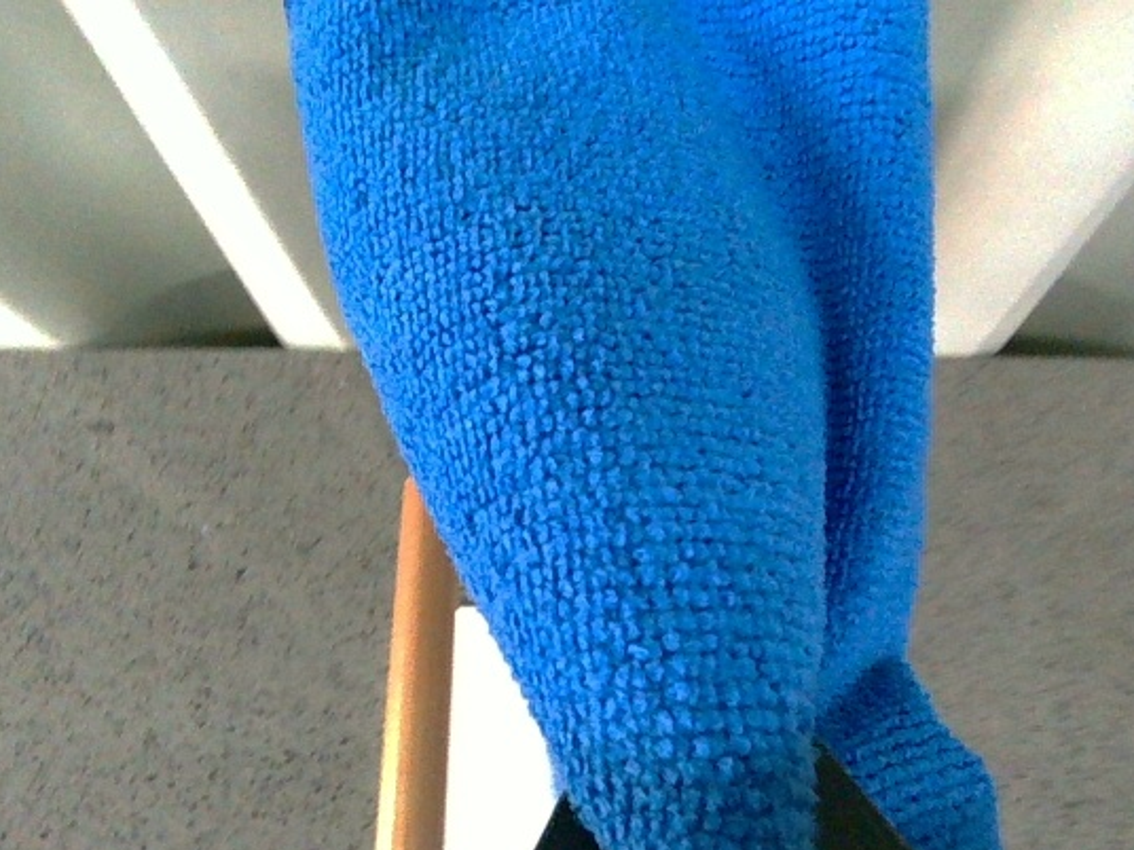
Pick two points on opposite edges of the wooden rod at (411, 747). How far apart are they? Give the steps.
Real size ≈ 1.3 cm
Opposite edges: (384, 746), (447, 749)
Apparent size = √((447 − 384)² + (749 − 746)²) = 63 px
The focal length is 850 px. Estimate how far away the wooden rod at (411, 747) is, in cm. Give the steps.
Depth = focal length × real size / apparent size = 850 × 1.3 / 63 = 17.5 cm
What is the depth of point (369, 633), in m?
0.332
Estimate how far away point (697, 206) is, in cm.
9.9
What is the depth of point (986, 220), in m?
0.321
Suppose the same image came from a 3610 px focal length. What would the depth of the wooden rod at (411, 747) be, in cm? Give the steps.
Depth = focal length × real size / apparent size = 3610 × 1.3 / 63 = 74.5 cm
